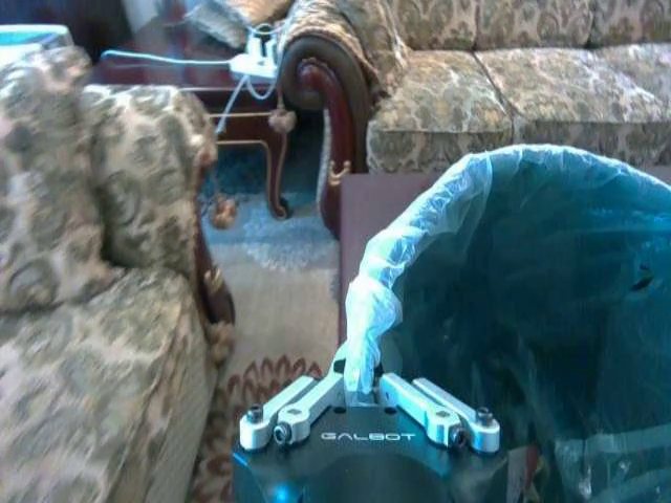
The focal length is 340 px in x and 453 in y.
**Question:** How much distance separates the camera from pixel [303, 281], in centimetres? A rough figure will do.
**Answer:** 135 centimetres from the camera.

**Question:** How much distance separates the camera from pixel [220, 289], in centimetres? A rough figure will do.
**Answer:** 105 centimetres from the camera.

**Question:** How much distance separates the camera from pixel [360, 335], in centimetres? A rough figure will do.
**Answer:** 16 centimetres from the camera.

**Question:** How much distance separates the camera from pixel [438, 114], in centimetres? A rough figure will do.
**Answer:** 120 centimetres from the camera.

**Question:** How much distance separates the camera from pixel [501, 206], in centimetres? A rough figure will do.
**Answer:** 22 centimetres from the camera.

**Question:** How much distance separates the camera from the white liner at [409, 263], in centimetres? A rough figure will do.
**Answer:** 18 centimetres from the camera.

